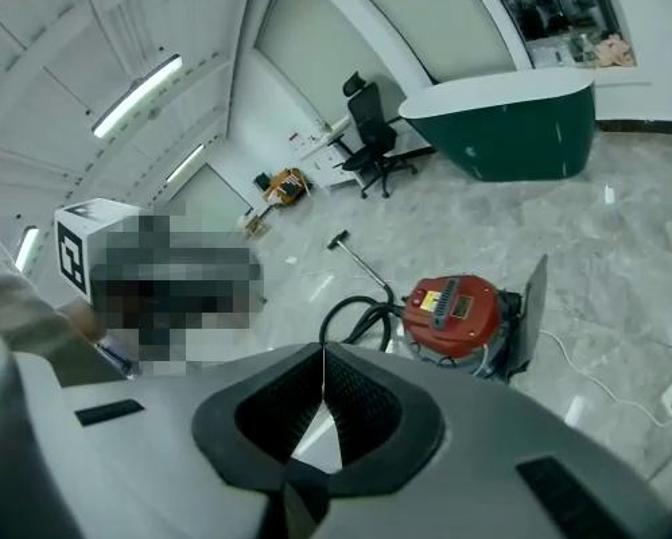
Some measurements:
point (x=462, y=179) vs the office chair near (x=366, y=131) farther = office chair near (x=366, y=131)
lens-to-point (x=315, y=154) distance (meters) = 2.47
lens-to-point (x=480, y=268) distance (meters) = 0.93
Euclidean point (x=462, y=179)–the office chair near (x=366, y=131) (meters) = 1.14
distance point (x=415, y=97) to point (x=349, y=174) (meters) = 1.29
distance between point (x=472, y=101) and point (x=224, y=66) (meters) = 3.36
camera range to point (x=415, y=97) (meters) = 1.25
